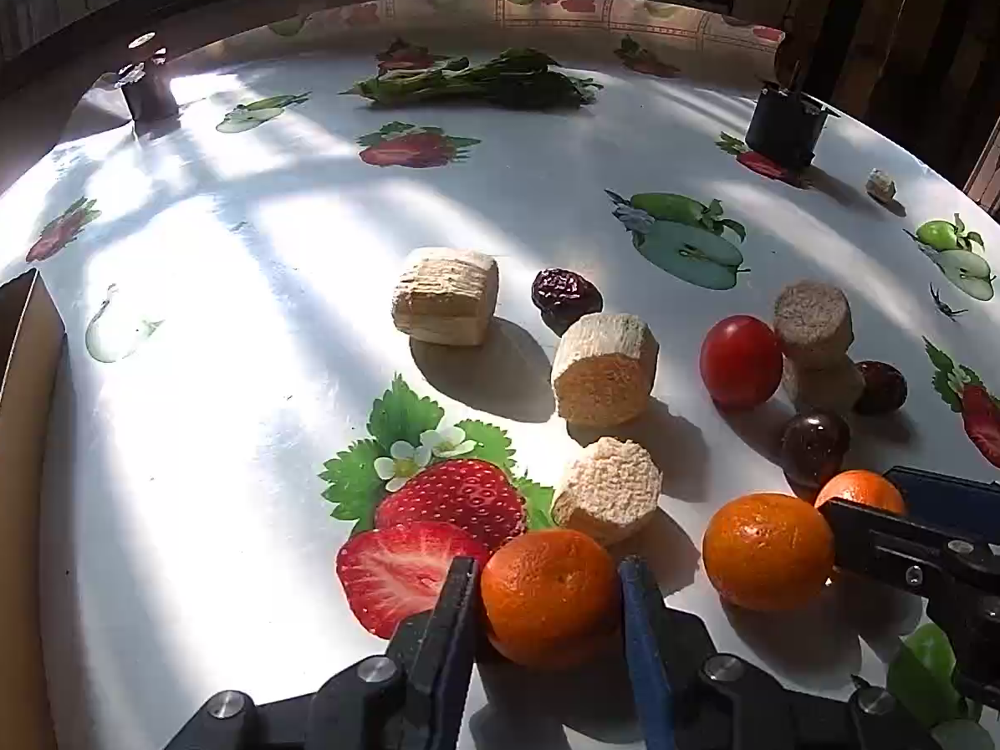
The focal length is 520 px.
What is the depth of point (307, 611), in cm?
11.7
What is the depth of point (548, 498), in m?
0.147
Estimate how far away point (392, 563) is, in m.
0.129
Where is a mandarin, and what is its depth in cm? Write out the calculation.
Location: (551, 584)
Edge pixels: (484, 612), (618, 585)
Apparent size = sqrt((618 - 484)^2 + (612 - 585)^2) = 137 px
Real size: about 3.0 cm
Depth = focal length * real size / apparent size = 520 * 3.0 / 137 = 11.4 cm
